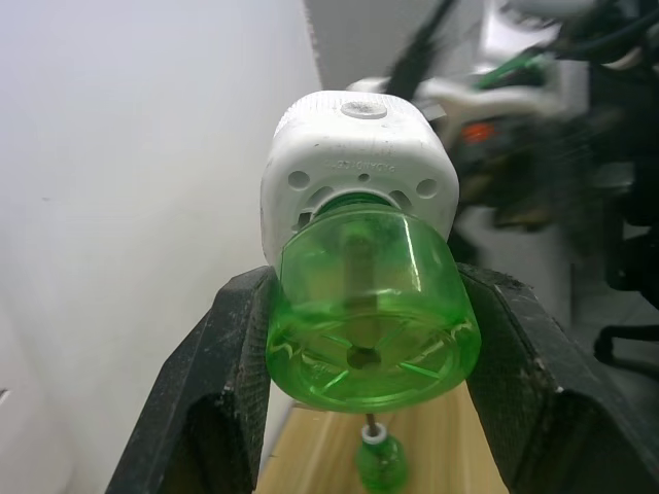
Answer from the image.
The translucent green plastic bottle near (370, 310) is it farther from camera than the small white rounded plastic heater near (355, 166)? Return a boolean. Answer: false
Estimate depth: the spot at (347, 312). Answer: About 7.1 centimeters from the camera.
Guess how far the spot at (333, 219) is from the lens. Answer: 8.5 centimeters, roughly.
